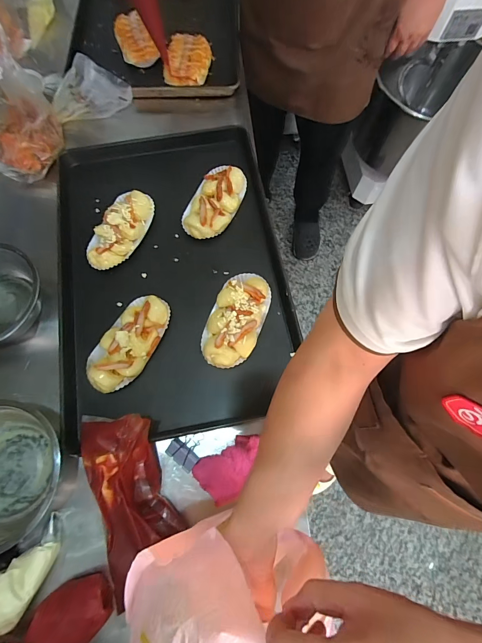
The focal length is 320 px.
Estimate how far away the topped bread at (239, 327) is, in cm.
53.8
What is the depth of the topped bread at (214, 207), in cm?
61.9
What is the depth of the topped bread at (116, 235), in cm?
59.7
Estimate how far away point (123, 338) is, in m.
0.51
